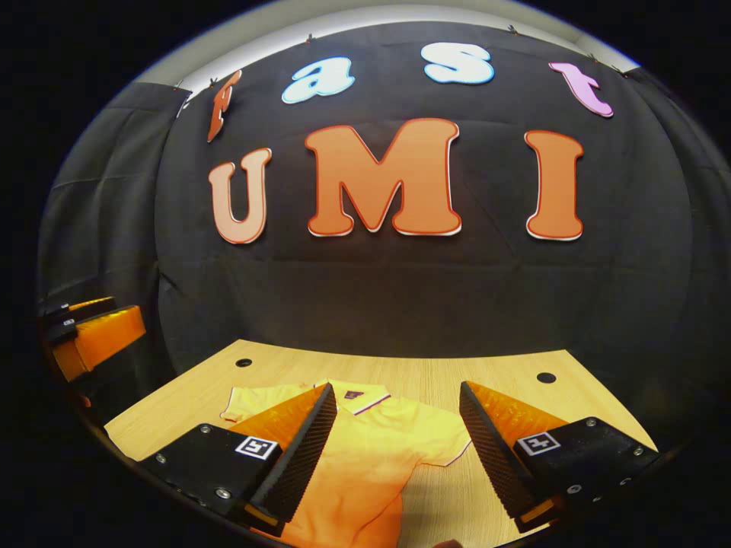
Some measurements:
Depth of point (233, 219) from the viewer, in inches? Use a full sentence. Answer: From the lens, point (233, 219) is about 24.6 in away.
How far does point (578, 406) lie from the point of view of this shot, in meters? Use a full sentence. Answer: In camera coordinates, point (578, 406) has a depth of 0.273 m.
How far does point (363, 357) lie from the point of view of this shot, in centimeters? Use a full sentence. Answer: From the lens, point (363, 357) is about 62.7 cm away.
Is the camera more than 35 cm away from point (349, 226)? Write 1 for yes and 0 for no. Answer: 1
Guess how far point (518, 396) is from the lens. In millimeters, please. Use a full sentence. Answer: Point (518, 396) appears at a camera distance of 375 mm.
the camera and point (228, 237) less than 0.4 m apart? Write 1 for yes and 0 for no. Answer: 0
